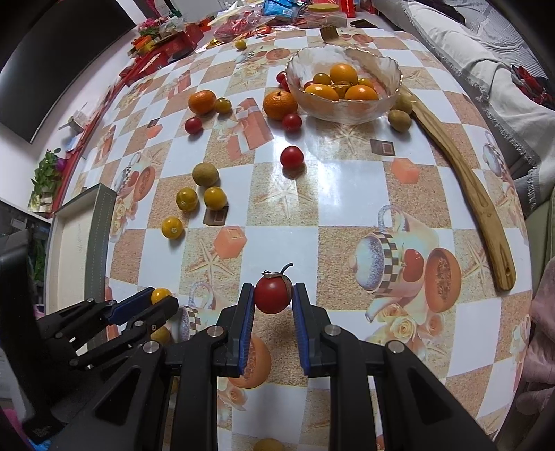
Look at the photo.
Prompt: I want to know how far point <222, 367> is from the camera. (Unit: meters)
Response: 0.06 meters

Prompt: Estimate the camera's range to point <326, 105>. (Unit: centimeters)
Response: 16 centimeters

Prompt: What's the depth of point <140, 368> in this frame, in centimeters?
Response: 5 centimeters

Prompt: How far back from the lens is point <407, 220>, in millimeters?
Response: 154 millimeters

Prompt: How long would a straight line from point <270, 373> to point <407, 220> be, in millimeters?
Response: 169 millimeters

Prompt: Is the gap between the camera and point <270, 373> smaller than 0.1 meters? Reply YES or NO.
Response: NO

